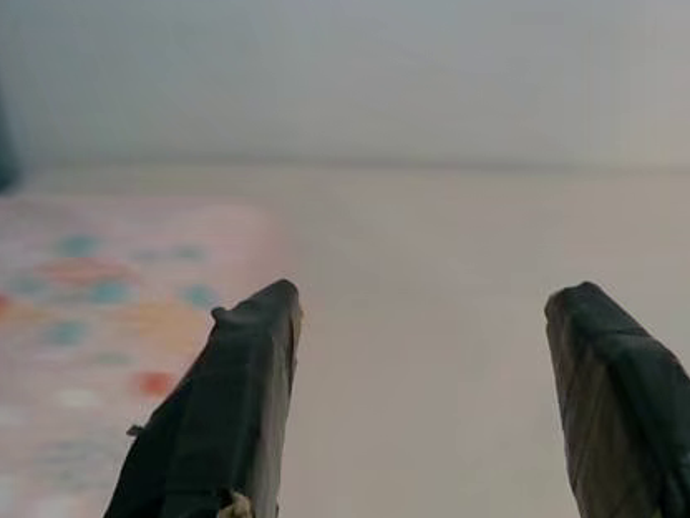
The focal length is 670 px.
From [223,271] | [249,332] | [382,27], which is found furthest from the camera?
[382,27]

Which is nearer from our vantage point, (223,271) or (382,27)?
(223,271)

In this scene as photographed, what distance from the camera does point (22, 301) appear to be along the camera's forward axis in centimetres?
50.6

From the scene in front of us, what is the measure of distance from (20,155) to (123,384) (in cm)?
65.3

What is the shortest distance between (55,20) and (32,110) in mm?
135

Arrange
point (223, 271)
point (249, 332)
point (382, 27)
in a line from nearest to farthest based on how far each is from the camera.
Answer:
1. point (249, 332)
2. point (223, 271)
3. point (382, 27)

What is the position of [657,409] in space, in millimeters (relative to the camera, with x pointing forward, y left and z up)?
(71, -33, -16)

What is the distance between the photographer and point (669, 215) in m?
0.91

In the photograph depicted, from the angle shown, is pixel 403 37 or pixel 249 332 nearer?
pixel 249 332

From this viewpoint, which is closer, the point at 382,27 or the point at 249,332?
the point at 249,332

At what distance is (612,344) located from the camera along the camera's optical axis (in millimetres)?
81

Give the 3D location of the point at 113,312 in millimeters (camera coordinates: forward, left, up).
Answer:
(511, 173, -40)

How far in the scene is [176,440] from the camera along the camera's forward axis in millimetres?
69

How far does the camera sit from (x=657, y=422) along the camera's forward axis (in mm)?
70

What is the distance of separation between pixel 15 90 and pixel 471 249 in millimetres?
664

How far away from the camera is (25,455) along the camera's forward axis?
40.2cm

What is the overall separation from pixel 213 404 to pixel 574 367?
0.05 metres

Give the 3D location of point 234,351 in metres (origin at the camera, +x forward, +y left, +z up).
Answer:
(0.079, 0.013, -0.011)

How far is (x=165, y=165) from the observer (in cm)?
99.0

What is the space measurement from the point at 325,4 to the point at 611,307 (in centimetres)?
87.8

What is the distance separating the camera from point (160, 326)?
516 millimetres

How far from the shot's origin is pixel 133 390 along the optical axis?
46.5cm

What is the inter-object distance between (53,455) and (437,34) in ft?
2.41
